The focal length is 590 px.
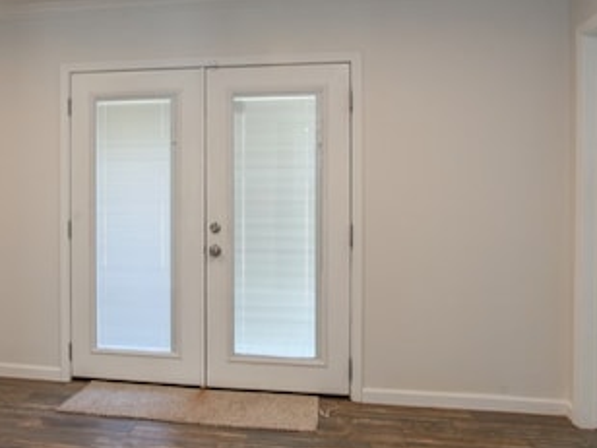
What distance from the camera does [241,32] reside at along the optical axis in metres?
3.52

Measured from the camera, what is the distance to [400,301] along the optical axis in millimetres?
3613

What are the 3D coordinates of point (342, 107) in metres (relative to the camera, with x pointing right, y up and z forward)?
(0.24, 0.70, 3.53)

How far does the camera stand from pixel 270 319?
3672mm

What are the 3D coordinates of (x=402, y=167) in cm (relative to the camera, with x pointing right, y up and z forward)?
(59, 34, 356)

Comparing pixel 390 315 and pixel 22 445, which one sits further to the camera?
pixel 390 315

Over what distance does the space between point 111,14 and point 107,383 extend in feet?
7.79

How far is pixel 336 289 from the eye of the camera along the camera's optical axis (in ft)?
11.8

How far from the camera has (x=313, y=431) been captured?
3187mm

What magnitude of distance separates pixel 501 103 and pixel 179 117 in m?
1.89

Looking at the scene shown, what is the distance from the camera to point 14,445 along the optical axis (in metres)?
2.82

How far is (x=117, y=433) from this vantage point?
9.91 ft

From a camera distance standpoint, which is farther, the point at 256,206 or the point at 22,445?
the point at 256,206

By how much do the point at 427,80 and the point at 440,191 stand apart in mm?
649

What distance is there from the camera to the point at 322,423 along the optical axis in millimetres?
3302

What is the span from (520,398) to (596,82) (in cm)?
179

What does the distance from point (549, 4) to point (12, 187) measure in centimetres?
344

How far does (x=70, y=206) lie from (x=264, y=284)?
1.35 meters

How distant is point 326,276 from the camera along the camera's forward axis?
3.61 meters

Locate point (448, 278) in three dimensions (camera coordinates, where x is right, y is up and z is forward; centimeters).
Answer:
(84, -31, 359)
